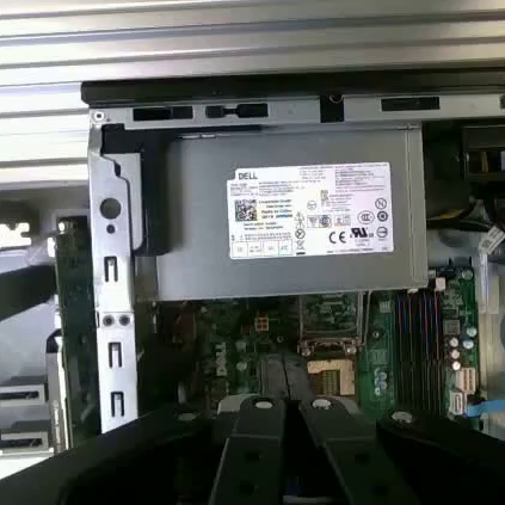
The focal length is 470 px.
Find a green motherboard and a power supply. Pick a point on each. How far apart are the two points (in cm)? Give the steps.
Green motherboard: at (227, 363), depth ≈ 36.6 cm
Power supply: at (285, 232), depth ≈ 22.3 cm
Gap in the image plane ≈ 11.0 cm
Depth gap = 36.6 - 22.3 = 14.3 cm
Straight-line distance = √(gap in the image plane² + depth gap²) = √(11.0² + 14.3²) = 18.0 cm
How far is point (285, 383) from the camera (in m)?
0.137
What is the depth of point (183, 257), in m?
0.222
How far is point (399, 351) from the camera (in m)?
0.364
